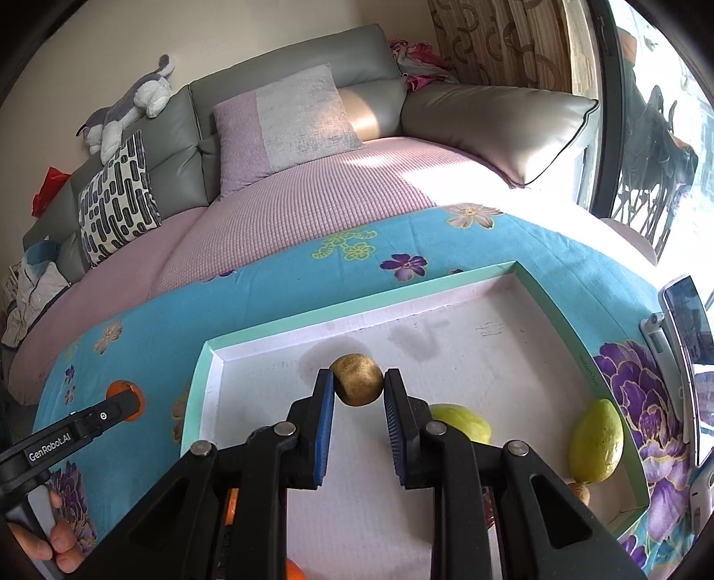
Q: Guess how far the surface at (326,298) is from the lens.
A: 26.9 centimeters
Q: Guess how far the surface at (587,350) is from the lens.
A: 13.6 centimeters
Q: How far back from the surface at (267,442) is the surface at (155,156) along the optical axis?
A: 63.5 centimeters
Q: Depth to the surface at (266,296), please.
A: 29.4 centimeters
